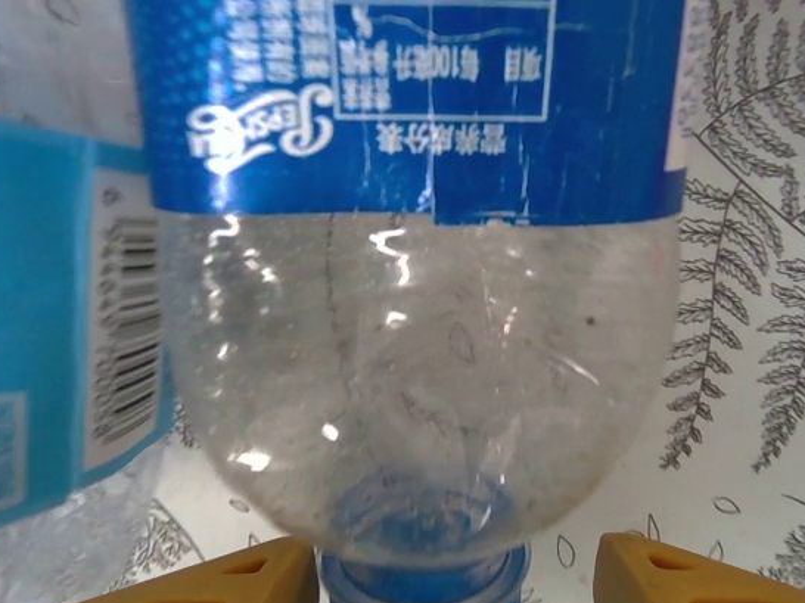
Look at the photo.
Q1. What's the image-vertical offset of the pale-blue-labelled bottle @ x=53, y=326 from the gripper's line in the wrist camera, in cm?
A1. 5.0 cm up.

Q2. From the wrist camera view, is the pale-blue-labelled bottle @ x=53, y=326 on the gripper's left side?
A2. Yes.

